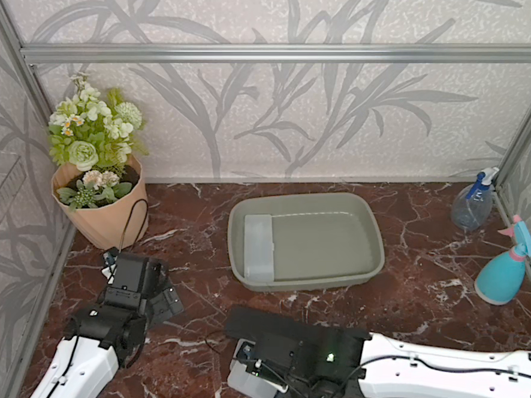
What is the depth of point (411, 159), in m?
1.235
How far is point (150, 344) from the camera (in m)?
0.931
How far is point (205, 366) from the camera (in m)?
0.903
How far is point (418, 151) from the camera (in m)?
1.211
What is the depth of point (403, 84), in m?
1.058
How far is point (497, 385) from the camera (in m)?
0.449
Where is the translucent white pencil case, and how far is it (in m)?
(258, 247), 1.066 m
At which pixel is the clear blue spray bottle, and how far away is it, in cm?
(471, 210), 114.9 cm
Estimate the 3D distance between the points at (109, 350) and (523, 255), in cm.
79.0
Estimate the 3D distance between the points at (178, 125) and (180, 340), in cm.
53.7
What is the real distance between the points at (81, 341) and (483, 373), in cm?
45.0
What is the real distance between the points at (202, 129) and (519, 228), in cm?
76.8
